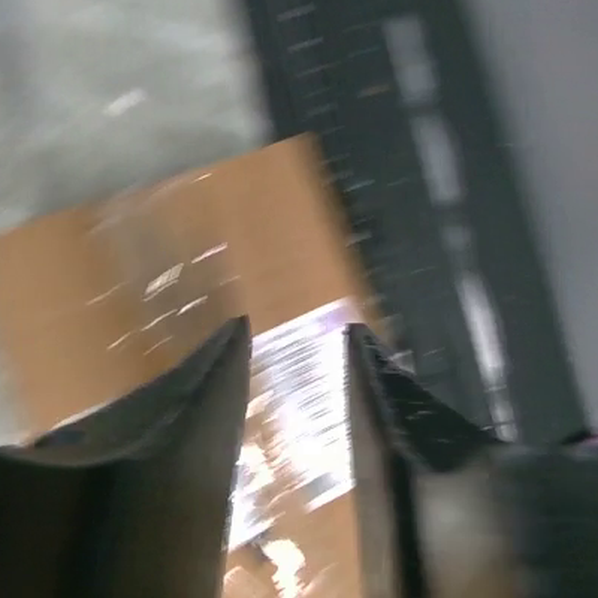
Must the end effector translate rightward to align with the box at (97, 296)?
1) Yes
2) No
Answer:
2) No
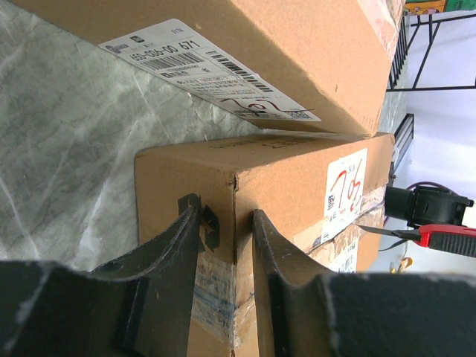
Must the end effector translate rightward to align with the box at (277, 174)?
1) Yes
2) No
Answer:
1) Yes
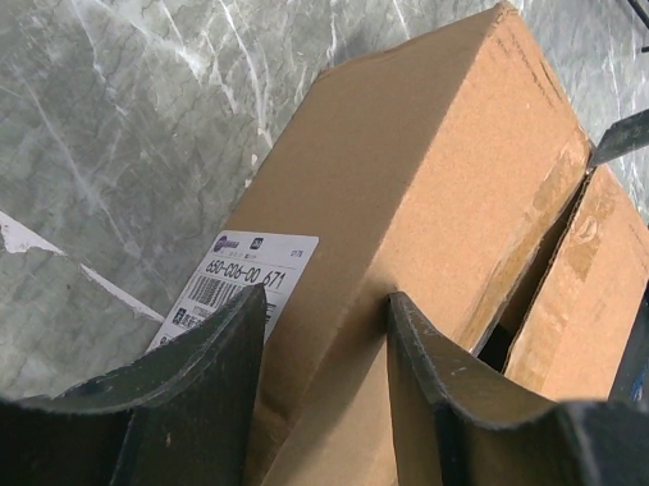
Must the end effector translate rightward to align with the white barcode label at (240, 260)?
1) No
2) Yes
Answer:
1) No
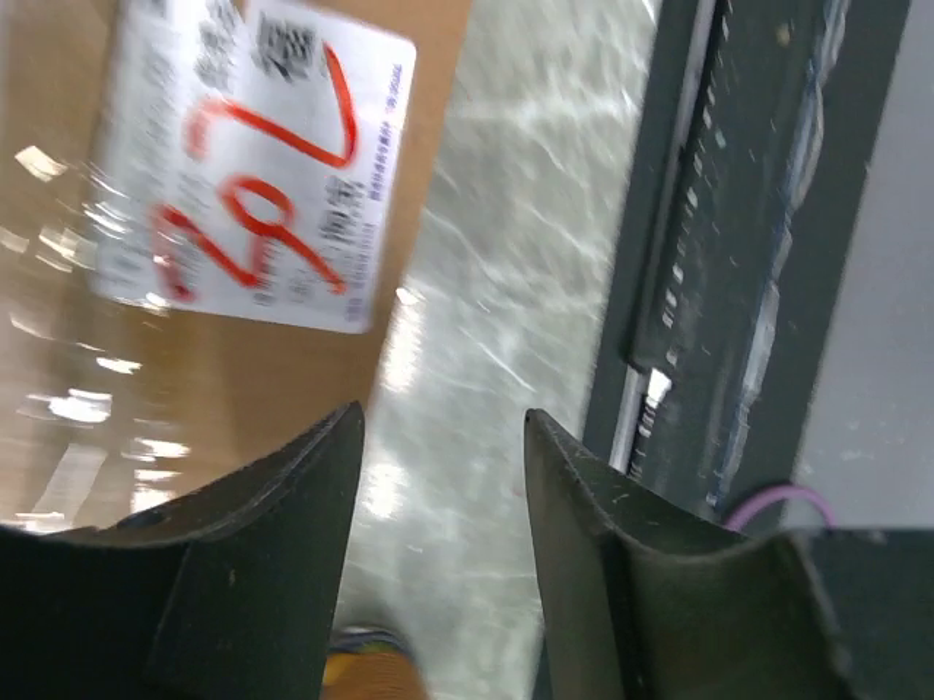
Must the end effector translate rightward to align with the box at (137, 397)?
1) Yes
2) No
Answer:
2) No
